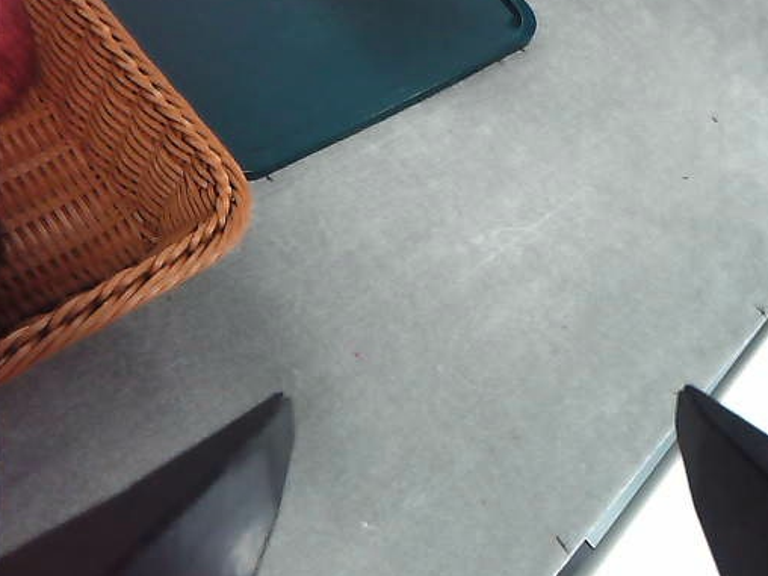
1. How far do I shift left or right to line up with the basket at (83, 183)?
7.7 inches left or so.
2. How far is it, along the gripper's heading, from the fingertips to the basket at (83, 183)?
Something like 8.5 inches.
